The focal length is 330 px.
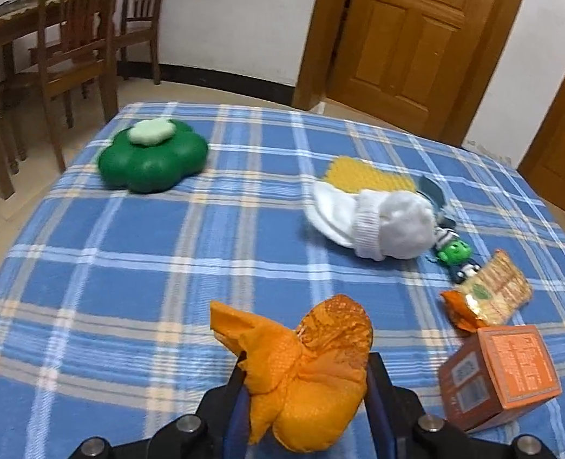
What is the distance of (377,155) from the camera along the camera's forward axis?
34.9 centimetres

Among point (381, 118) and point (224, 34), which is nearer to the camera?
point (224, 34)

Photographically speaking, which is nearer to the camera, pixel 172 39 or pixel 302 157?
pixel 302 157

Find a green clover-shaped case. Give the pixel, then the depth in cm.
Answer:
(150, 161), 23.9 cm

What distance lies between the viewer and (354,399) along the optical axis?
95mm

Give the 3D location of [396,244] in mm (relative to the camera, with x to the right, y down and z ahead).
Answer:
(71, 8, 200)

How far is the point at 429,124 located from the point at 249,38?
3.923 feet

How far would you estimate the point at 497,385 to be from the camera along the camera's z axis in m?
0.113

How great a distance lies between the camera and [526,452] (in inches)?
1.81

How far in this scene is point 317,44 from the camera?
1.640 metres

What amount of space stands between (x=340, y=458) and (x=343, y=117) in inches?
77.38

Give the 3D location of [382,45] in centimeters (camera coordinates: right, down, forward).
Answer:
(56.6, -114.2, 174.0)

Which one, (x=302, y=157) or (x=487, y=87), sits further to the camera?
(x=487, y=87)

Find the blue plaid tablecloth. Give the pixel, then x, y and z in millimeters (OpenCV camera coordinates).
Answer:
(129,296), at (-90, 36, 177)

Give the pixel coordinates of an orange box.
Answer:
(502, 383)

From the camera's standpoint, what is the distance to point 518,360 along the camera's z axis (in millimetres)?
123

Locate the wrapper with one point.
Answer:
[313, 383]

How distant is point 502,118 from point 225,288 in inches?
71.97

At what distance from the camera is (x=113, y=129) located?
1.076 feet

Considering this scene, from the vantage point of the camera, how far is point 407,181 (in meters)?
0.279

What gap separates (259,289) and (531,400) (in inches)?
6.32

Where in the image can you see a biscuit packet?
(488,294)
